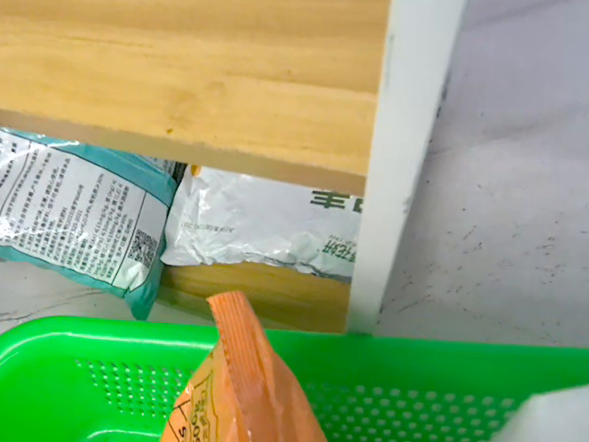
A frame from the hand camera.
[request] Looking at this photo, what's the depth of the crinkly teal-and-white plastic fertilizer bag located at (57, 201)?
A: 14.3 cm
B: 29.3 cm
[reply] B
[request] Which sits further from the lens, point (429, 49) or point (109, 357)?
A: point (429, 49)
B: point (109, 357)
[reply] B
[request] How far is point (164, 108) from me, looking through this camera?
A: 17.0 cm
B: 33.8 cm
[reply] A
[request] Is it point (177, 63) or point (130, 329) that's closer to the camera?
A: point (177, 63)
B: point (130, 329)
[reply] A
